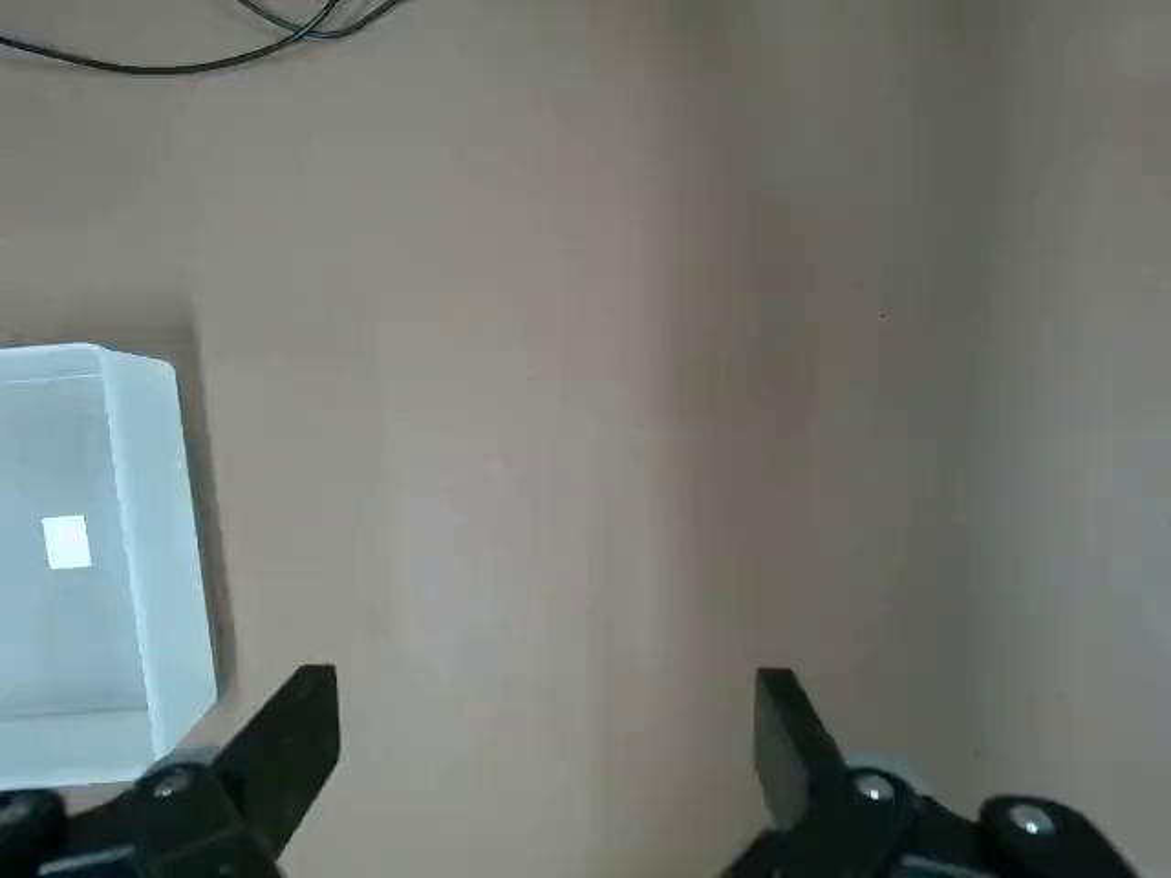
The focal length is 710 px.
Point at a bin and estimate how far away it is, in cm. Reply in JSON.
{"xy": [81, 529], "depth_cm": 61.1}
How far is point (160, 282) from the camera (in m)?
0.59
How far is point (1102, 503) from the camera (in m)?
0.60
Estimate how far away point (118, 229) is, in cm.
59.2
